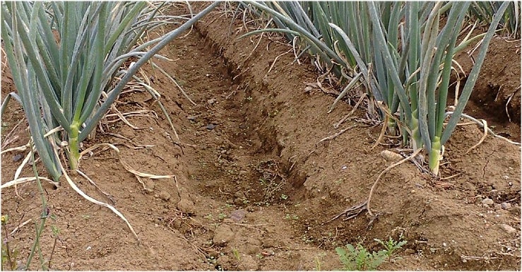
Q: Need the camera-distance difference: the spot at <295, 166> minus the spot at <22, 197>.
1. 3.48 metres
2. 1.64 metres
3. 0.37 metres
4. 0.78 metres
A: 3
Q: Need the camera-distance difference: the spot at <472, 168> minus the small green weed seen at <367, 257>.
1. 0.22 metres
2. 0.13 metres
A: 1
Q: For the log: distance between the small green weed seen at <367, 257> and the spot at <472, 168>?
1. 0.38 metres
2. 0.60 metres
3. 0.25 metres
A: 1
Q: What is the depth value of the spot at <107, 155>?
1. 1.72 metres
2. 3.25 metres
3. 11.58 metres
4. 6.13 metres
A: 1
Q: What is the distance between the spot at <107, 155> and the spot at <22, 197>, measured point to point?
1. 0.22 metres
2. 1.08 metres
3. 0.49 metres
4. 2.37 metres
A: 1
